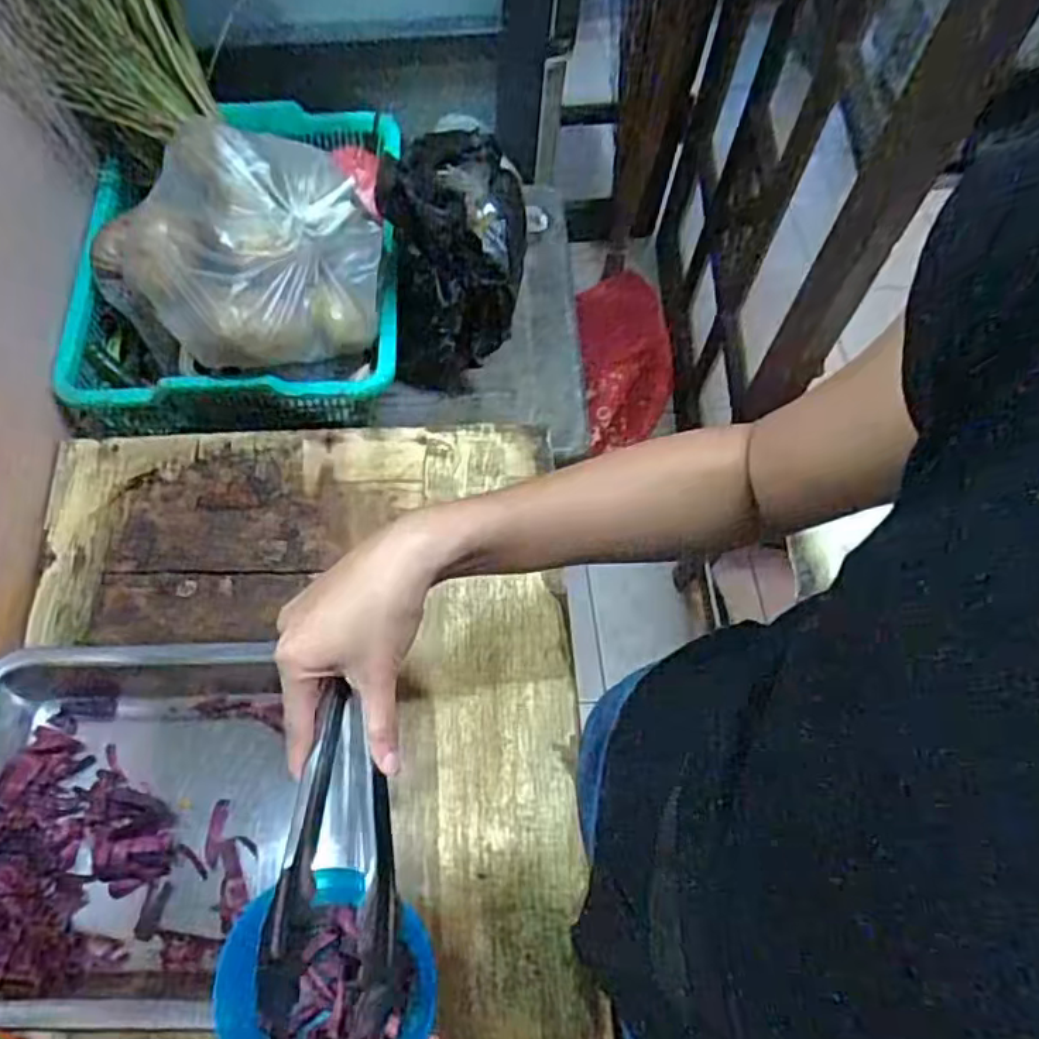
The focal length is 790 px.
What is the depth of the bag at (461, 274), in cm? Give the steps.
Endpoints: (428, 131), (461, 388)
Actual size ~ 23.9 cm
Size in the image = sqrt((461 - 428)**2 + (388 - 131)**2) = 259 px
Distance = focal length * actual size / size in the image = 790 * 23.9 / 259 = 72.9 cm
